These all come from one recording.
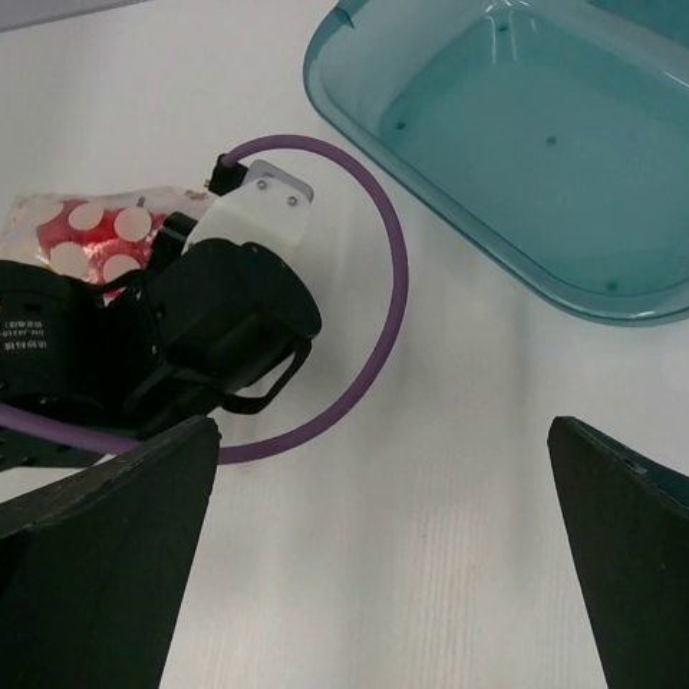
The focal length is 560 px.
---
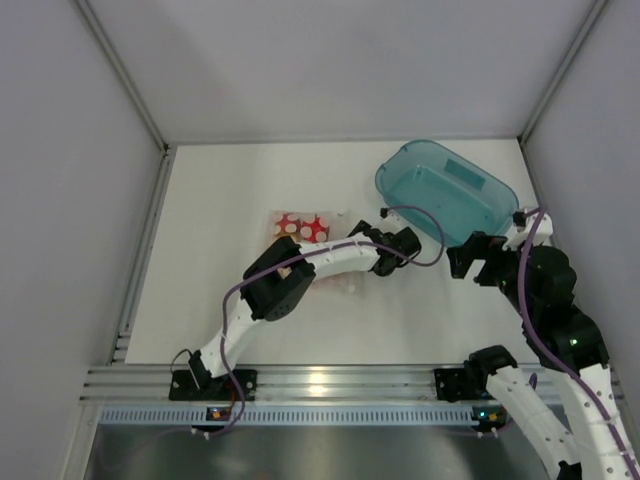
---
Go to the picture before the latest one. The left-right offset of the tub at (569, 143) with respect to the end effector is 14cm to the right.
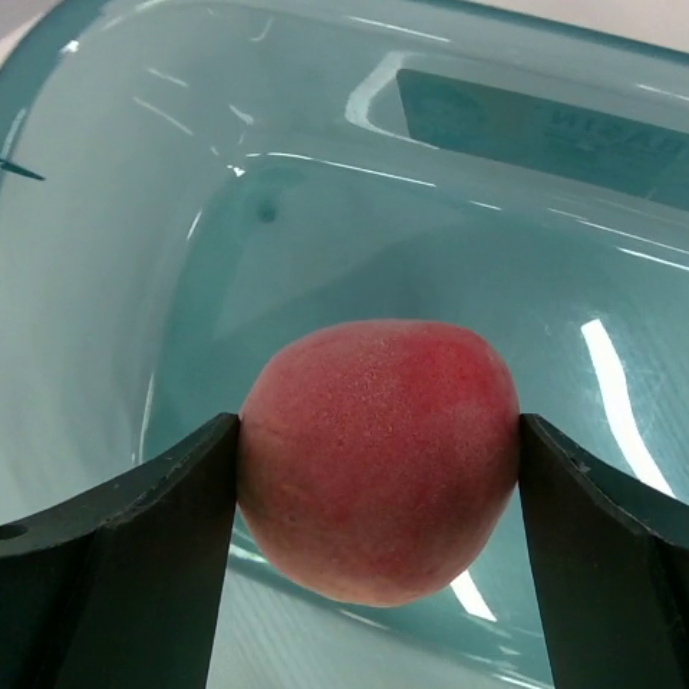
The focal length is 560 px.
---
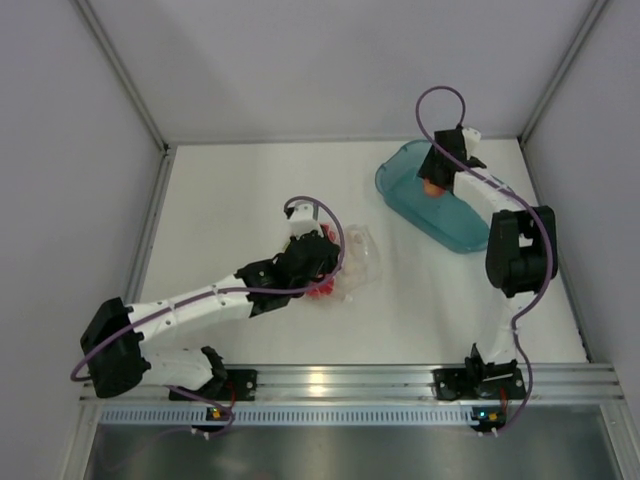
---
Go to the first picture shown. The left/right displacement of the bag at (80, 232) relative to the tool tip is 26cm to the left.
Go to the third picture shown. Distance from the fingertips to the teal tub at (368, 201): 12cm.
